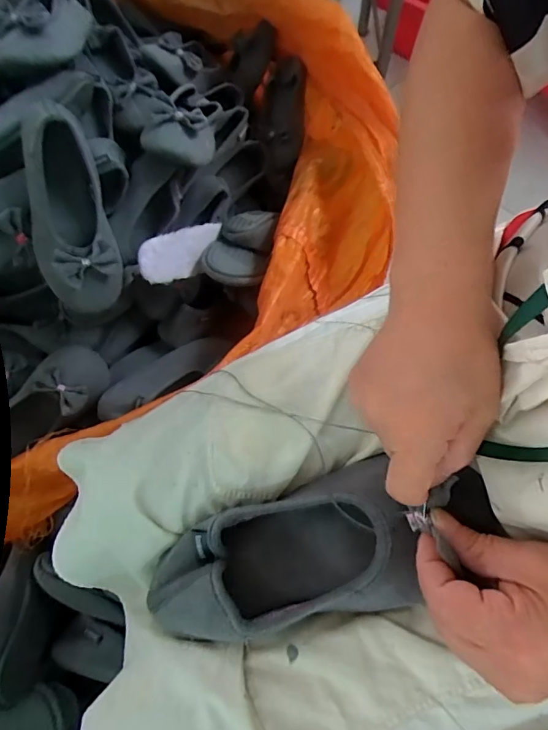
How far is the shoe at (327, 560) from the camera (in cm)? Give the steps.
Edges: (154, 619), (488, 497)
Actual size across the view: about 24.3 cm
Size in pixels = sqrt((488 - 154)^2 + (619 - 497)^2) = 356 px
Focal length: about 450 px
Depth = focal length * actual size / size in pixels = 450 * 24.3 / 356 = 30.7 cm
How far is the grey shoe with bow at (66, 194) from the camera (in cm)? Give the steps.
Edges: (36, 105), (94, 314)
Actual size across the view: about 27.3 cm
Size in pixels = sqrt((94 - 36)^2 + (314 - 105)^2) = 217 px
Depth = focal length * actual size / size in pixels = 450 * 27.3 / 217 = 56.6 cm
